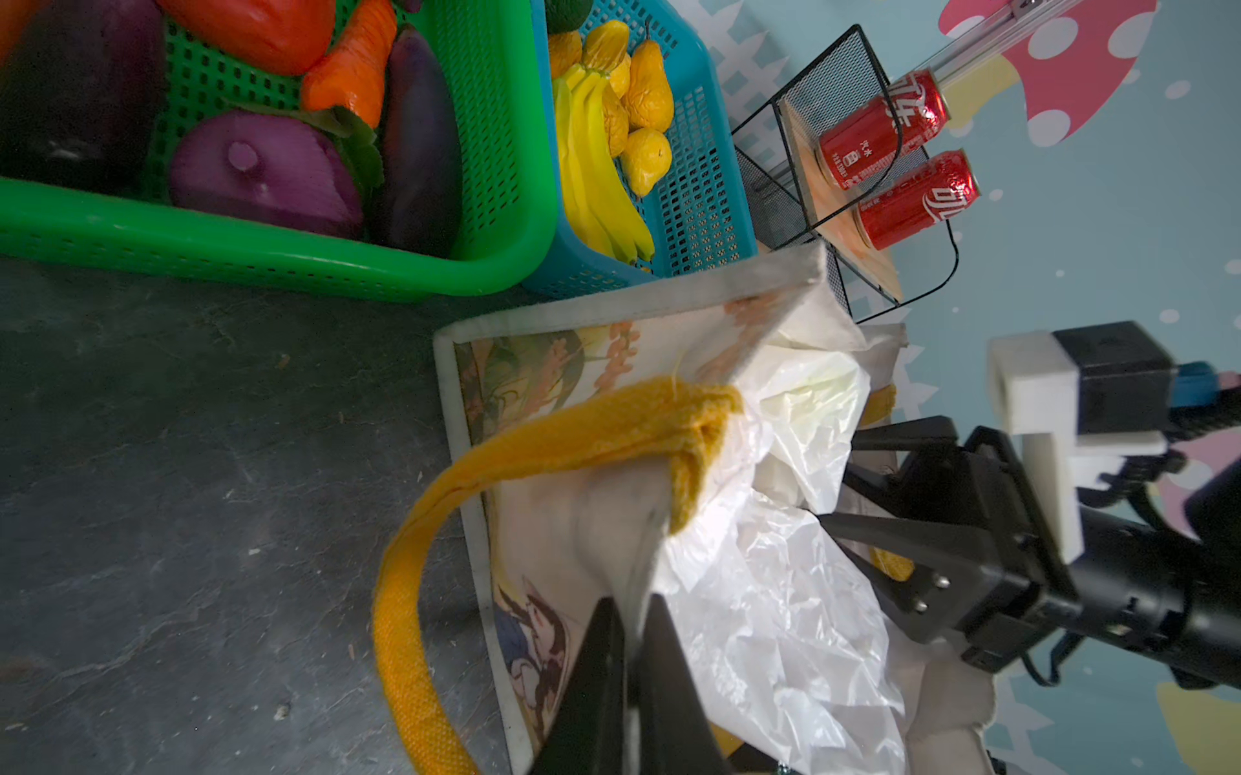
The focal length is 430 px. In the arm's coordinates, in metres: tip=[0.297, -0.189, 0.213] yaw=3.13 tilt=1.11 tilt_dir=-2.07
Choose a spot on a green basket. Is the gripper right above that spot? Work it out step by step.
Green basket: at (157, 232)
Where the gripper would land: (359, 611)
Gap right in the image ≈ -0.108 m
Gap up in the image ≈ 0.107 m
Image right, in the arm's axes = (cos(yaw), sin(yaw)) = (cos(3.13), sin(3.13)) = (-1.000, 0.012)
Image up, in the arm's axes = (-sin(yaw), cos(yaw)) = (-0.012, -1.000)
Move = gap right × image right + gap up × image up = -0.108 × (-1.000, 0.012) + 0.107 × (-0.012, -1.000) = (0.107, -0.108) m
Target = tip + move = (0.297, -0.189) + (0.107, -0.108) = (0.404, -0.297) m
Distance to move = √(0.107² + (-0.108)²) = 0.152 m
Lined up (within 0.02 m)? 0.152 ≥ 0.02, so no
